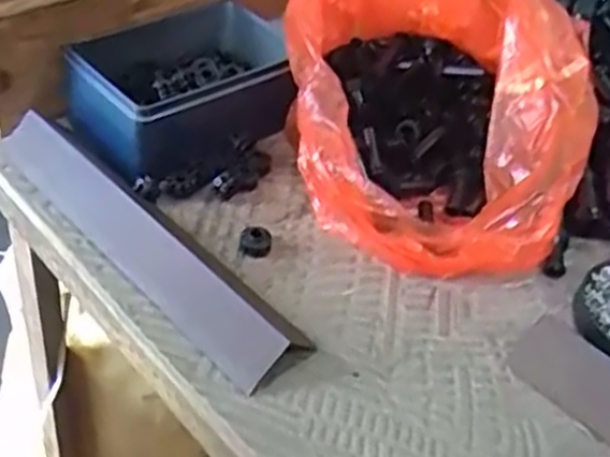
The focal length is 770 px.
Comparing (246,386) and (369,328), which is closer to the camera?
(246,386)

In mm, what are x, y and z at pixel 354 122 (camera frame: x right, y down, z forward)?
(34, -73, 530)

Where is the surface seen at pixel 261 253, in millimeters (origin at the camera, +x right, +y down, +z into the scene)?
(-26, 15, 463)

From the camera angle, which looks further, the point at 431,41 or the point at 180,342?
the point at 431,41

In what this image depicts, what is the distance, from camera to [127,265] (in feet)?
1.433

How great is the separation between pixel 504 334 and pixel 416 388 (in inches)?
2.89

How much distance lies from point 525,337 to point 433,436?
0.086m

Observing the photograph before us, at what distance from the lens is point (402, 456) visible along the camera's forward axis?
14.94 inches

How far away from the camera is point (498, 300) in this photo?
471 mm

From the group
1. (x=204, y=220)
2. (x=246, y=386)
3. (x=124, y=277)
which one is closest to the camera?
(x=246, y=386)

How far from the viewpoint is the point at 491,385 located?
16.60 inches

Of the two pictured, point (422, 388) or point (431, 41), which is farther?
point (431, 41)

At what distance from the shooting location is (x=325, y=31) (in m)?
0.552

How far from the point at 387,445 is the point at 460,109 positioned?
0.283 metres

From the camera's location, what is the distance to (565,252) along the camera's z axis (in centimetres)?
50.6

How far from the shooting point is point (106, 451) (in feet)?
2.655

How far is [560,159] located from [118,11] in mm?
302

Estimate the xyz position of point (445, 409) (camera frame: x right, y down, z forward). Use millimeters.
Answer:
(72, 93, 404)

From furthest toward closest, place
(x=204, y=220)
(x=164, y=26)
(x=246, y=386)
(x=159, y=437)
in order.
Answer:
(x=159, y=437) > (x=164, y=26) > (x=204, y=220) > (x=246, y=386)

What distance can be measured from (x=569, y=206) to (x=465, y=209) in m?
0.065

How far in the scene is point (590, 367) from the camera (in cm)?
42.3

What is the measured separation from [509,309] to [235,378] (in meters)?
0.176

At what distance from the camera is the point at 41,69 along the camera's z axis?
0.499 metres
